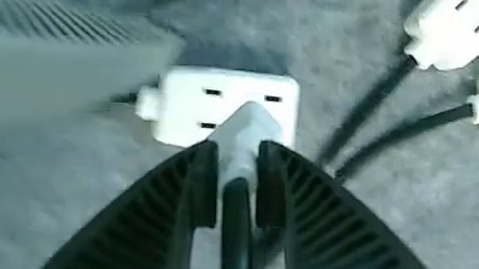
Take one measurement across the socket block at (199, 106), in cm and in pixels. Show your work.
Physical size: about 6.1 cm
Edge pixels: (134, 106), (298, 106)
Size in the image = 298 - 134 = 164 px
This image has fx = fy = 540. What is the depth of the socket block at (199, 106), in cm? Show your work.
Depth = focal length * physical size / size in the image = 540 * 6.1 / 164 = 20.1 cm
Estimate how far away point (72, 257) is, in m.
0.088
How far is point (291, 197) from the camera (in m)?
0.109
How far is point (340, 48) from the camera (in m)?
0.230
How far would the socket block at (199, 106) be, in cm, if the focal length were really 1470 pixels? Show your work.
Depth = focal length * physical size / size in the image = 1470 * 6.1 / 164 = 54.7 cm
